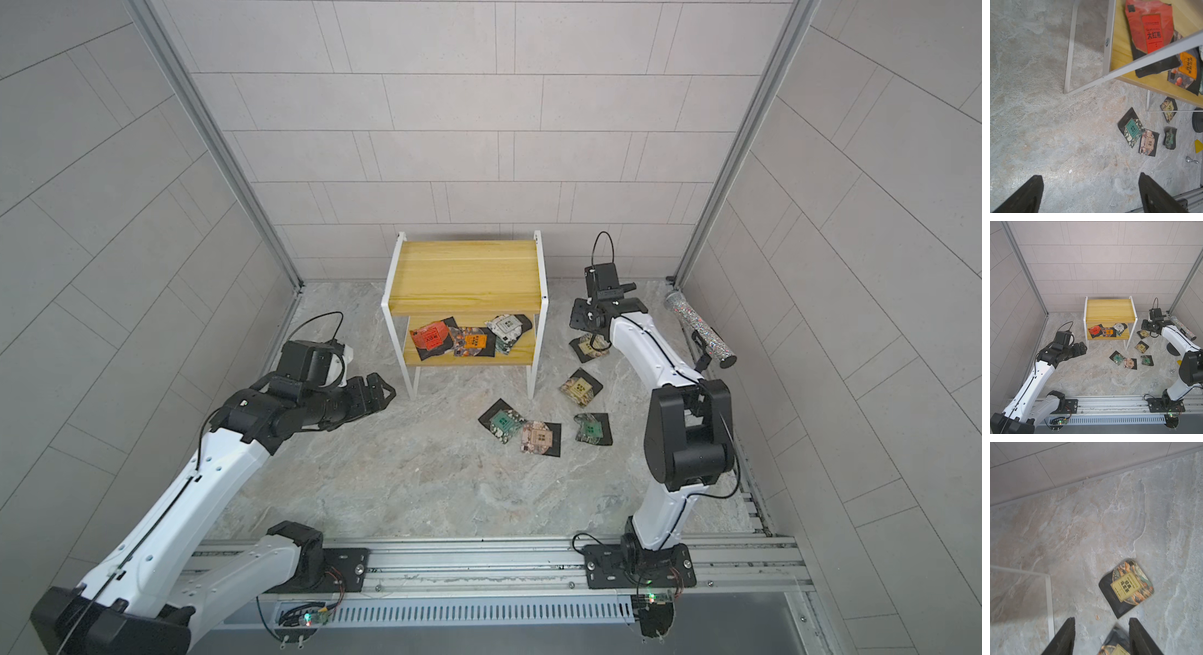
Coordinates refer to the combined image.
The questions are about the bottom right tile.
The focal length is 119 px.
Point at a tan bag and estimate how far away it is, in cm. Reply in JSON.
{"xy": [1126, 587], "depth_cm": 24.3}
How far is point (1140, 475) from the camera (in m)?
0.299
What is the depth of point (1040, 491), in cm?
32.4
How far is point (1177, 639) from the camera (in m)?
0.214
